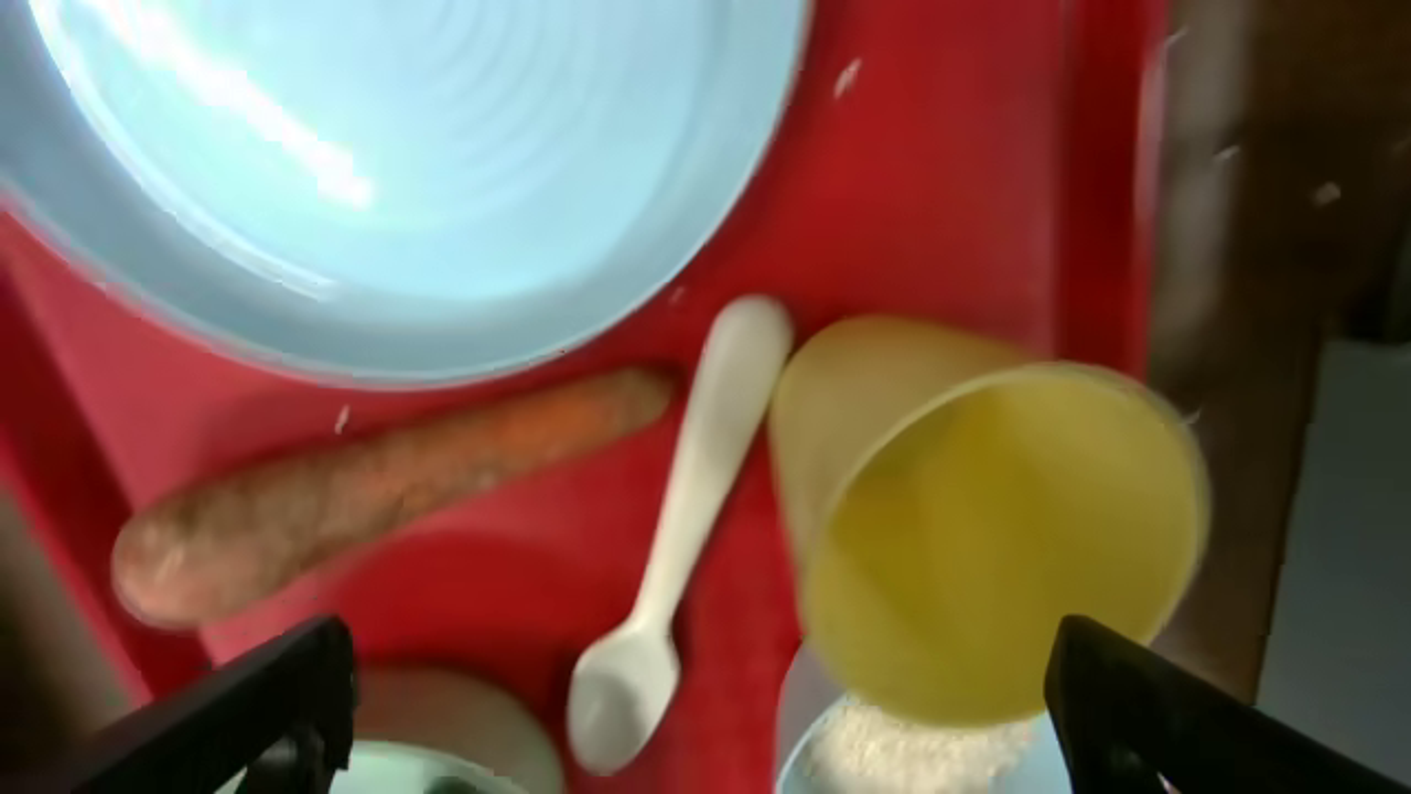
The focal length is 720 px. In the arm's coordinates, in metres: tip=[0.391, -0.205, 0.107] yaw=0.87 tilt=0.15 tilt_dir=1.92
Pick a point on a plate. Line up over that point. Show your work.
Plate: at (389, 186)
Going straight down, the gripper lands at: (674, 403)
Gap right in the image ≈ -0.071 m
Gap up in the image ≈ 0.056 m
Image right, in the arm's axes = (cos(yaw), sin(yaw)) = (cos(0.87), sin(0.87)) = (0.645, 0.764)
Image up, in the arm's axes = (-sin(yaw), cos(yaw)) = (-0.764, 0.645)
Move = gap right * image right + gap up * image up = -0.071 * (0.645, 0.764) + 0.056 * (-0.764, 0.645) = (-0.089, -0.018) m
Target = tip + move = (0.391, -0.205) + (-0.089, -0.018) = (0.302, -0.223) m
Length of the move = sqrt((-0.089)^2 + (-0.018)^2) = 0.091 m
Lined up to begin with (within 0.02 m)? 0.091 >= 0.02, so no
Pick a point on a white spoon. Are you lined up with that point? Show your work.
White spoon: at (629, 664)
Going straight down, the gripper lands at: (674, 403)
Gap right in the image ≈ -0.015 m
Gap up in the image ≈ -0.088 m
Image right, in the arm's axes = (cos(yaw), sin(yaw)) = (cos(0.87), sin(0.87)) = (0.645, 0.764)
Image up, in the arm's axes = (-sin(yaw), cos(yaw)) = (-0.764, 0.645)
Move = gap right * image right + gap up * image up = -0.015 * (0.645, 0.764) + (-0.088) * (-0.764, 0.645) = (0.058, -0.068) m
Target = tip + move = (0.391, -0.205) + (0.058, -0.068) = (0.449, -0.273) m
Length of the move = sqrt(0.058^2 + (-0.068)^2) = 0.089 m
Lined up (within 0.02 m)? 0.089 >= 0.02, so no
